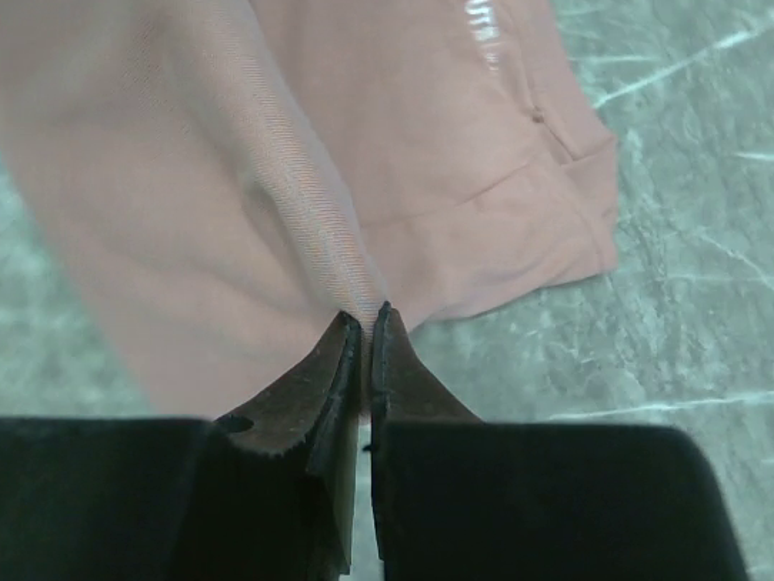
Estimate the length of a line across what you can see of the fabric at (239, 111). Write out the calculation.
Physical size ≈ 27.6 cm
Opposite edges: (15, 179), (552, 18)
Size in pixels = sqrt((552 - 15)^2 + (179 - 18)^2) = 561 px
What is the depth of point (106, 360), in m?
0.262
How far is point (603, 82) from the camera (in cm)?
30.9
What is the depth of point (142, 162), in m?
0.244
